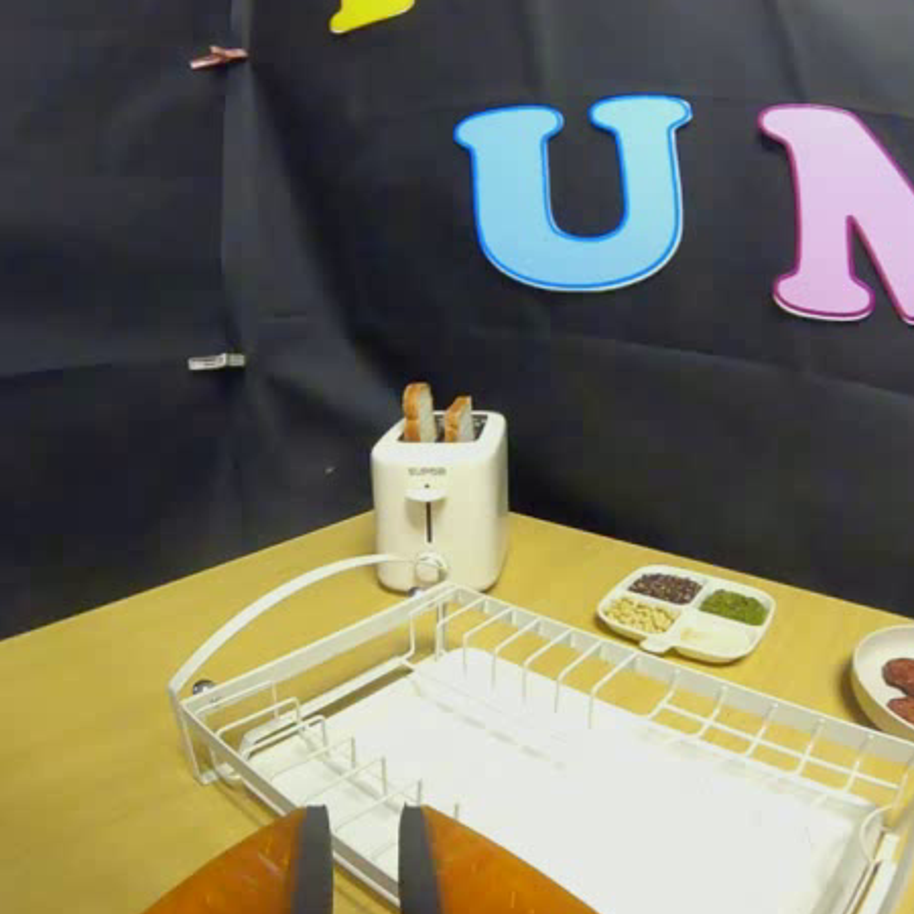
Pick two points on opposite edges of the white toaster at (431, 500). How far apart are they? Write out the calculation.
Physical span ≈ 12.3 cm
Edges: (375, 502), (507, 498)
Apparent span = √((507 − 375)² + (502 − 498)²) = 132 px
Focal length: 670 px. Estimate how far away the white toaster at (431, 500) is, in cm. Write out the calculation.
Depth = focal length × physical span ÷ apparent span = 670 × 12.3 ÷ 132 = 62.4 cm
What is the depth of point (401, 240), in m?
0.866
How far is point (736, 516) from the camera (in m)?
0.702
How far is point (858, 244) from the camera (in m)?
0.487
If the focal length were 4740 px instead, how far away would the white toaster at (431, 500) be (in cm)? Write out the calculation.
Depth = focal length × physical span ÷ apparent span = 4740 × 12.3 ÷ 132 = 441.7 cm
